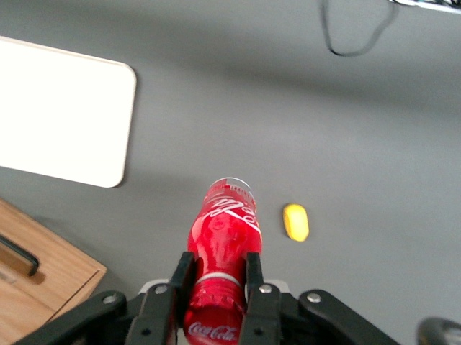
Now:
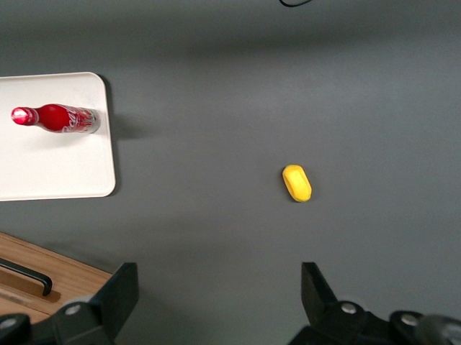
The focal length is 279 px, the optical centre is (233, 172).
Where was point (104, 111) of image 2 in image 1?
[129, 105]
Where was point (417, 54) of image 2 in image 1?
[438, 133]
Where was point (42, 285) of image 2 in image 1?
[30, 265]
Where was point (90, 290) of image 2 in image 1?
[73, 276]
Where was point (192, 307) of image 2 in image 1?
hidden
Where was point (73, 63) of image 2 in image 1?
[108, 49]
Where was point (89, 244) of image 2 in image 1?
[81, 227]
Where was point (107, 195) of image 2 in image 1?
[110, 187]
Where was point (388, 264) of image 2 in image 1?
hidden
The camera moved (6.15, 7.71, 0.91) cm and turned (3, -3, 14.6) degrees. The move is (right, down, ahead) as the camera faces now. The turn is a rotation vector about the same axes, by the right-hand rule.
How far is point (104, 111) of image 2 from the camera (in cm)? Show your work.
Same point in image 1: (129, 105)
Lens distortion: small
Without the rotation = (129, 105) rotated by (-3, 3, -14.6) degrees = (135, 147)
Parallax in y = 147 − 111 = 36 px
Pixels from centre = 147 − 172 = -25 px
Depth = (focal length × move down − pixels from centre × move ahead) / parallax = (279 × 7.71 − (-25) × 0.91) / 36 = (2151.09 − (-22.75)) / 36 = 2173.84 / 36 = 60.4 cm
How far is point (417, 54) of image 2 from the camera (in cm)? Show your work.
Same point in image 1: (438, 133)
Lens distortion: small
Without the rotation = (438, 133) rotated by (-3, 3, -14.6) degrees = (443, 93)
Parallax in y = 93 − 54 = 39 px
Pixels from centre = 93 − 172 = -79 px
Depth = (focal length × move down − pixels from centre × move ahead) / parallax = (279 × 7.71 − (-79) × 0.91) / 39 = (2151.09 − (-71.89)) / 39 = 2222.98 / 39 = 57.0 cm
